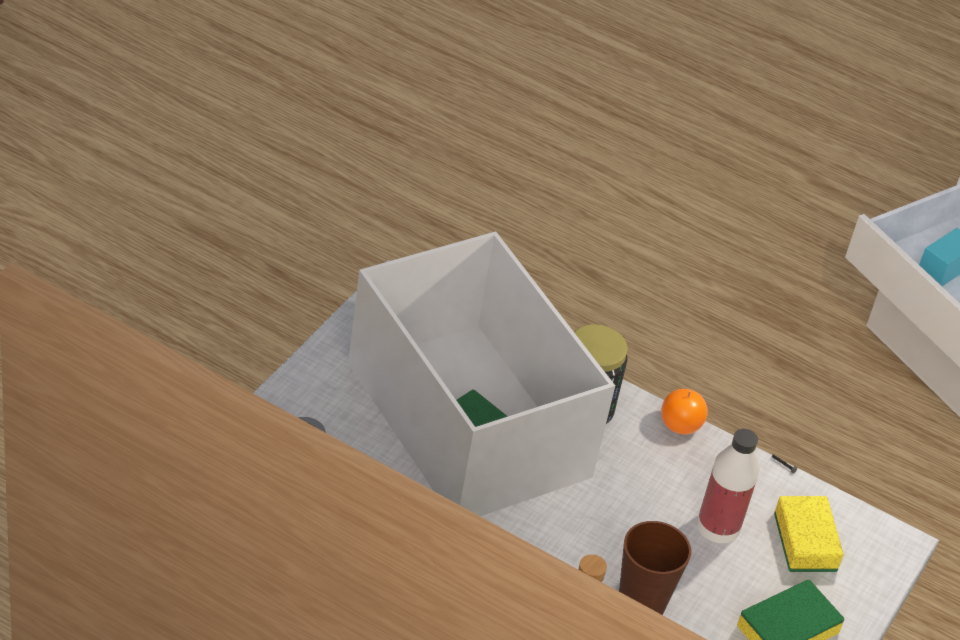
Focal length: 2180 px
Work out how far the sponge @ (792,616) is from the camera's viewpoint.
8.6 ft
the depth at the bottle @ (730,489)?
8.8 ft
Does the camera see pixel (931,143) from a shorter distance than pixel (498,243)? Write 1 for yes and 0 for no.
0
If I'm looking through this camera, how far away is pixel (237,361)?
12.3 ft
Is pixel (639,550) further away from the camera than pixel (716,66)? Write 1 for yes and 0 for no.
0
Estimate the camera's range to the cup @ (653,563).
8.7 ft
